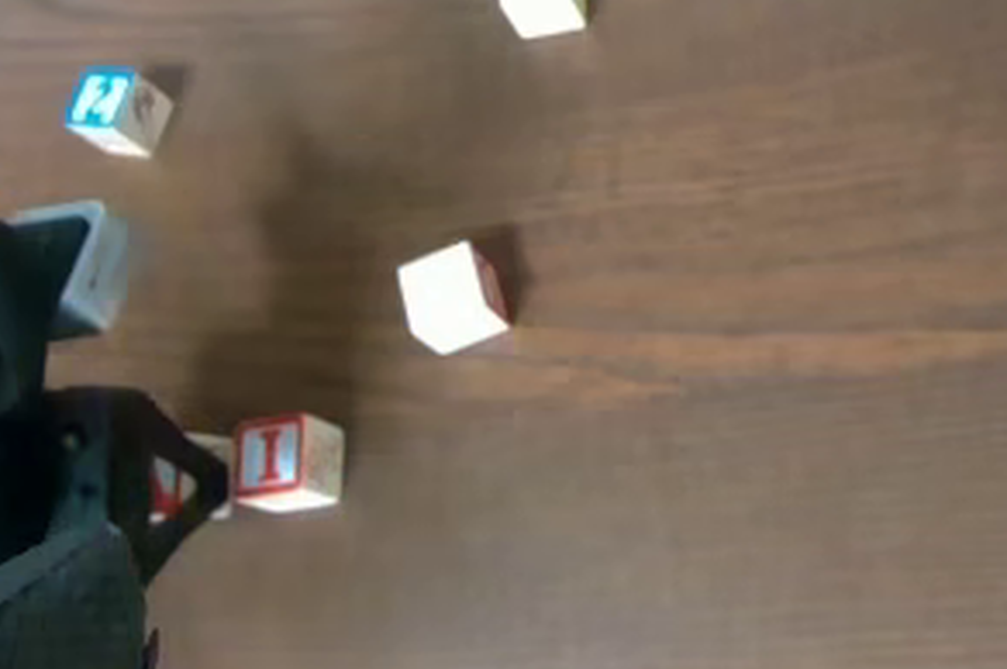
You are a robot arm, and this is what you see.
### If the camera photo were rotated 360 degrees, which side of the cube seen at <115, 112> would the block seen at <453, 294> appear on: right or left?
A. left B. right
B.

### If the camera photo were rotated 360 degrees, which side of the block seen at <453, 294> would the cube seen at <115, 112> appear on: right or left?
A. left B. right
A.

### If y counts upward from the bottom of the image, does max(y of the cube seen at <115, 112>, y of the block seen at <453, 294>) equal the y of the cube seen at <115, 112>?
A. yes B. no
A.

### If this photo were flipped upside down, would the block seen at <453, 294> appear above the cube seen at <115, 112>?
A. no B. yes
B.

